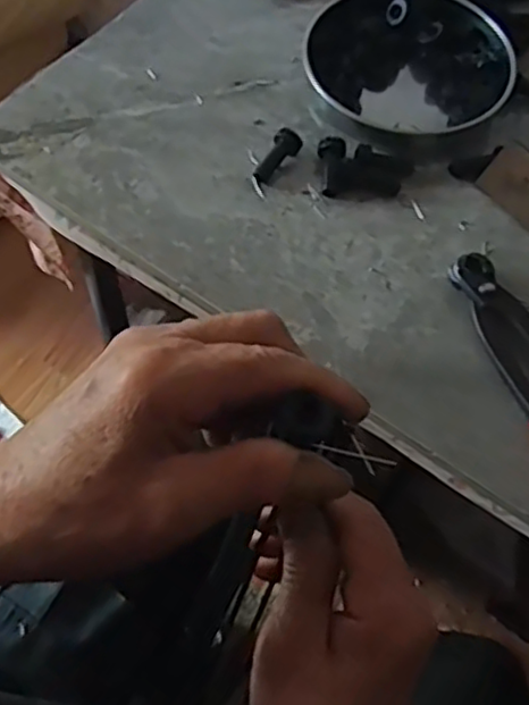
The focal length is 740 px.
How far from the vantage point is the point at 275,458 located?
241 mm

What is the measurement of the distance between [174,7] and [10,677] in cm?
47.7

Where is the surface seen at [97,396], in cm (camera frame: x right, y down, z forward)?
(-5.3, 1.4, 23.2)

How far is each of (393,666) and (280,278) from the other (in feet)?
0.751

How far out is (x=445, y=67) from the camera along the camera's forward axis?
1.666 feet

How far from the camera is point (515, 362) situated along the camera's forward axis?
0.411 metres

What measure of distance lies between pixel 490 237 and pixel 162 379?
29.8 centimetres

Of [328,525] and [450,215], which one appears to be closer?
[328,525]

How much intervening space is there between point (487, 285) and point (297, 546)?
20.8cm

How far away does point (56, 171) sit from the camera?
0.460 m

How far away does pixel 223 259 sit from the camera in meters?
0.439

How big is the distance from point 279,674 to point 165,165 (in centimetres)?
31.5

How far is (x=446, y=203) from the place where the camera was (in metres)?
0.468

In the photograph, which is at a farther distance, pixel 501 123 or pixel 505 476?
pixel 501 123

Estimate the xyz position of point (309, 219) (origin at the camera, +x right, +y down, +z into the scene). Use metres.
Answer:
(0.028, -0.084, 0.457)

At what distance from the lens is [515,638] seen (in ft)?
3.672

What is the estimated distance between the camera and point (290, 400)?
247 mm

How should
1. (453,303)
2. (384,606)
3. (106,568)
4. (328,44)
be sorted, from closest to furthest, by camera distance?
1. (106,568)
2. (384,606)
3. (453,303)
4. (328,44)

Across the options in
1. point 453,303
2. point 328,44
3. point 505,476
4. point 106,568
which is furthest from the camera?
point 328,44

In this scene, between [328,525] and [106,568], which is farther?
[328,525]

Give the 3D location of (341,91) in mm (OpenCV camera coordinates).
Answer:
(53, -181, 500)

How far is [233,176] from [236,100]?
69 millimetres

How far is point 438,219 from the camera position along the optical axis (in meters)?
0.462
